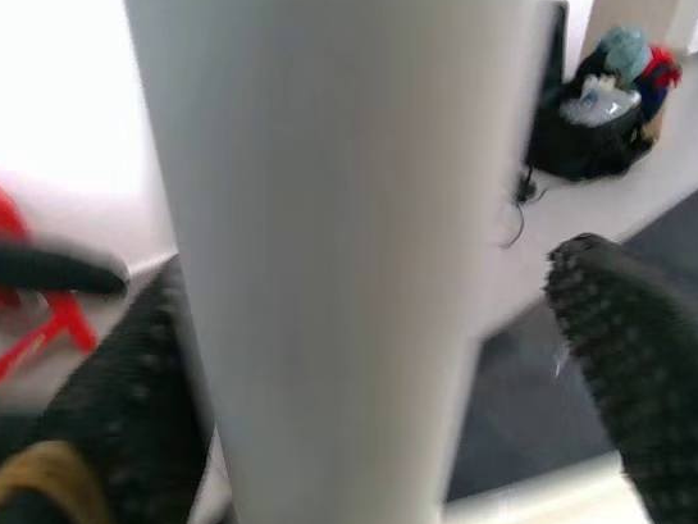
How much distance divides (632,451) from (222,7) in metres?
0.088

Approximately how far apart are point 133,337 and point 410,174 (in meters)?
0.044

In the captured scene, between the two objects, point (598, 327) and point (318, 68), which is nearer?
point (318, 68)

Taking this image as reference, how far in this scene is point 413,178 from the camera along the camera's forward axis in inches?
2.95

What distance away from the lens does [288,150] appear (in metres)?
0.070

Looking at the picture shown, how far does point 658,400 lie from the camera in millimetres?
79

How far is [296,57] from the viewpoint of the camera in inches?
2.48

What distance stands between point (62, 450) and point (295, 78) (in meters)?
0.053

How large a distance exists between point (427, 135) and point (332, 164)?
0.046ft

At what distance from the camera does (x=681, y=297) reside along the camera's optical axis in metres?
0.067

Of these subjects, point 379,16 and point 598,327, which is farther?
point 598,327

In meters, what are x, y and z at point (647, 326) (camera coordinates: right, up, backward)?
(0.043, -0.009, -0.074)

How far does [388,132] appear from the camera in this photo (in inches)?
2.77

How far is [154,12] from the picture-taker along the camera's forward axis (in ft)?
0.212

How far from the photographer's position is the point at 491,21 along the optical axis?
0.072 metres

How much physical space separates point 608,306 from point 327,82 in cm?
6.0

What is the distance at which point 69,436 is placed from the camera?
0.062 meters

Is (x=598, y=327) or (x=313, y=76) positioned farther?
(x=598, y=327)

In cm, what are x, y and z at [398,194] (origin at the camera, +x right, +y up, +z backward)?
(0.7, 1.0, -7.5)

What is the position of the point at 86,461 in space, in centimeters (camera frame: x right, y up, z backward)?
(-3.1, -2.4, -6.2)
